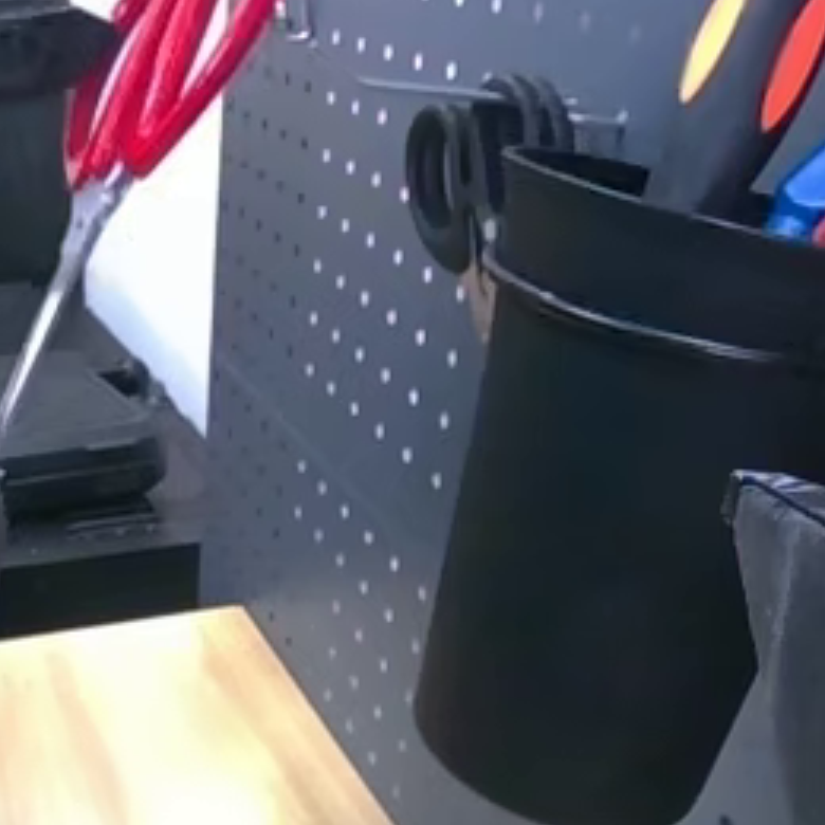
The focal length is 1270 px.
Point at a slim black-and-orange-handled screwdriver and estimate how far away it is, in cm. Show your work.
Position in the image: (753, 61)
Opposite edges: (694, 35), (808, 86)
Apparent size = sqrt((808 - 694)^2 + (86 - 35)^2) = 125 px
Physical size ≈ 2.4 cm
Distance = focal length * physical size / apparent size = 1270 * 2.4 / 125 = 24.4 cm
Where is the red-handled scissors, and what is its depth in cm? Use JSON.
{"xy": [134, 112], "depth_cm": 33.6}
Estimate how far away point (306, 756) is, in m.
0.575
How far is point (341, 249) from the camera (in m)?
0.536
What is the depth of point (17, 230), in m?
1.499
